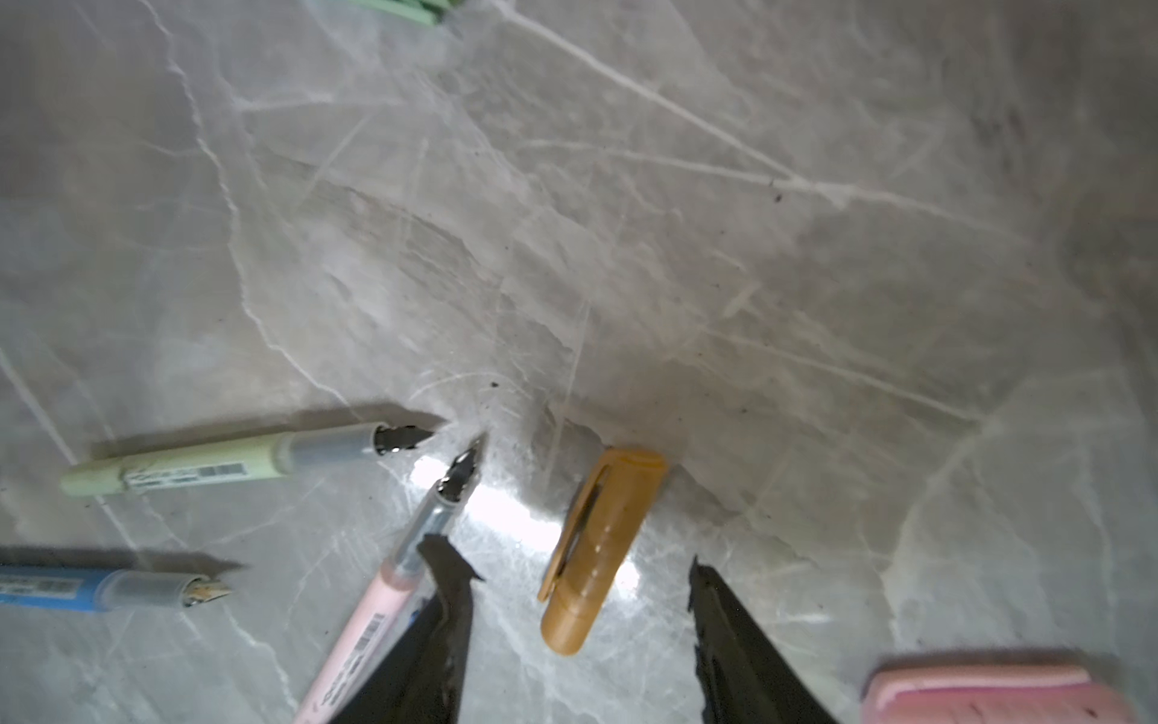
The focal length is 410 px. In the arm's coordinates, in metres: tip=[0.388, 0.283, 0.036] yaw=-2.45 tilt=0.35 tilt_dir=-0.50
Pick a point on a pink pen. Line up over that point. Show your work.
Pink pen: at (401, 565)
Where the gripper would land: (579, 558)
Offset right in the picture ≈ -0.052 m
Offset up in the picture ≈ -0.008 m
Picture right, in the arm's axes = (cos(yaw), sin(yaw)) = (cos(-2.45), sin(-2.45)) = (-0.770, -0.638)
Picture up, in the arm's axes = (-sin(yaw), cos(yaw)) = (0.638, -0.770)
Move = offset right × picture right + offset up × picture up = -0.052 × (-0.770, -0.638) + (-0.008) × (0.638, -0.770) = (0.035, 0.039) m
Goal = tip + move = (0.388, 0.283) + (0.035, 0.039) = (0.423, 0.322) m
Length of the move = √(0.035² + 0.039²) = 0.052 m
Lined up to begin with (within 0.02 m)? 0.052 ≥ 0.02, so no
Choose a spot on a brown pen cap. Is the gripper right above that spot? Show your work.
Brown pen cap: at (598, 545)
Where the gripper would land: (579, 558)
Offset right in the picture ≈ 0.005 m
Offset up in the picture ≈ 0.004 m
Picture right, in the arm's axes = (cos(yaw), sin(yaw)) = (cos(-2.45), sin(-2.45)) = (-0.770, -0.638)
Picture up, in the arm's axes = (-sin(yaw), cos(yaw)) = (0.638, -0.770)
Move = offset right × picture right + offset up × picture up = 0.005 × (-0.770, -0.638) + 0.004 × (0.638, -0.770) = (-0.001, -0.006) m
Goal = tip + move = (0.388, 0.283) + (-0.001, -0.006) = (0.387, 0.277) m
Length of the move = √((-0.001)² + (-0.006)²) = 0.006 m
Lined up (within 0.02 m)? 0.006 < 0.02, so yes
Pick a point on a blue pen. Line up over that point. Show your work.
Blue pen: at (94, 590)
Where the gripper would land: (579, 558)
Offset right in the picture ≈ -0.159 m
Offset up in the picture ≈ -0.024 m
Picture right, in the arm's axes = (cos(yaw), sin(yaw)) = (cos(-2.45), sin(-2.45)) = (-0.770, -0.638)
Picture up, in the arm's axes = (-sin(yaw), cos(yaw)) = (0.638, -0.770)
Move = offset right × picture right + offset up × picture up = -0.159 × (-0.770, -0.638) + (-0.024) × (0.638, -0.770) = (0.107, 0.120) m
Goal = tip + move = (0.388, 0.283) + (0.107, 0.120) = (0.495, 0.403) m
Length of the move = √(0.107² + 0.120²) = 0.161 m
Lined up to begin with (within 0.02 m)? 0.161 ≥ 0.02, so no
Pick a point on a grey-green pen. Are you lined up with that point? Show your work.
Grey-green pen: at (207, 467)
Where the gripper would land: (579, 558)
Offset right in the picture ≈ -0.108 m
Offset up in the picture ≈ 0.018 m
Picture right, in the arm's axes = (cos(yaw), sin(yaw)) = (cos(-2.45), sin(-2.45)) = (-0.770, -0.638)
Picture up, in the arm's axes = (-sin(yaw), cos(yaw)) = (0.638, -0.770)
Move = offset right × picture right + offset up × picture up = -0.108 × (-0.770, -0.638) + 0.018 × (0.638, -0.770) = (0.095, 0.055) m
Goal = tip + move = (0.388, 0.283) + (0.095, 0.055) = (0.483, 0.338) m
Length of the move = √(0.095² + 0.055²) = 0.110 m
Lined up (within 0.02 m)? 0.110 ≥ 0.02, so no
